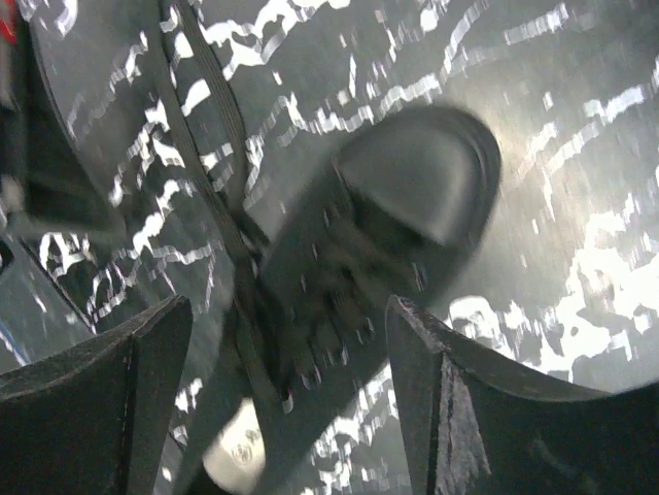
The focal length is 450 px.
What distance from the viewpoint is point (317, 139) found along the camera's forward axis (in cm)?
24.3

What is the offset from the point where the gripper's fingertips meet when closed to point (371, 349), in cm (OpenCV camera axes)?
(3.4, 2.7, 5.4)

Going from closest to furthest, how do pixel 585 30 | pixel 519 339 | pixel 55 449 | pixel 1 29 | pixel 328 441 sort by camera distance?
1. pixel 55 449
2. pixel 1 29
3. pixel 585 30
4. pixel 519 339
5. pixel 328 441

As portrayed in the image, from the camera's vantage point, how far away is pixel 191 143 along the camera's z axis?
261 millimetres

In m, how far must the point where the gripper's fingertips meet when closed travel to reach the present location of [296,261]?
0.071

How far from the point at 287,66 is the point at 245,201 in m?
0.078

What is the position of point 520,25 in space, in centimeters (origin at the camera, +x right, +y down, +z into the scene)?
(8.9, -10.3, 21.2)

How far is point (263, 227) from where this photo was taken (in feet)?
0.847

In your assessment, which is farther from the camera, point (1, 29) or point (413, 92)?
point (413, 92)

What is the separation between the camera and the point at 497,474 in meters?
0.065

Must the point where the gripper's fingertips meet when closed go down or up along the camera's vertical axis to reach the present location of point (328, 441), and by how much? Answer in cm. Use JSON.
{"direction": "down", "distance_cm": 9.8}

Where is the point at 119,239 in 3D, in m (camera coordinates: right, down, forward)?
(-0.136, -0.005, 0.283)

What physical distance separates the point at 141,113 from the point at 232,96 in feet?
0.201

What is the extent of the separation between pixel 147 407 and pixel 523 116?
0.204 meters

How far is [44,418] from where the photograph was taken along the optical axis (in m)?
0.062

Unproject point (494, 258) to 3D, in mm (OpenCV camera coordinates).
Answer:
(83, 6, 230)

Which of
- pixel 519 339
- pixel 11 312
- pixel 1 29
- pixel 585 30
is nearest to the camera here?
pixel 1 29

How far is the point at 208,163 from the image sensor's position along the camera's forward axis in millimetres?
260

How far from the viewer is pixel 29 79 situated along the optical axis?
20.1cm

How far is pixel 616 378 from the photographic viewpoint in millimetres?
225

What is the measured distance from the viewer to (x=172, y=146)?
26.4 cm

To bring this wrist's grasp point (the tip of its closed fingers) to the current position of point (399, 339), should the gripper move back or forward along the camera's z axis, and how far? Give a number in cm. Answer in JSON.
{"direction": "back", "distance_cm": 2.3}

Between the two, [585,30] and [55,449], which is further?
[585,30]

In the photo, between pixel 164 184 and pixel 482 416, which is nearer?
pixel 482 416

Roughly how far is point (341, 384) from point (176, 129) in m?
0.174

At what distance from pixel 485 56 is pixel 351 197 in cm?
9.6

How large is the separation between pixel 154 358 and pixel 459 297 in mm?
171
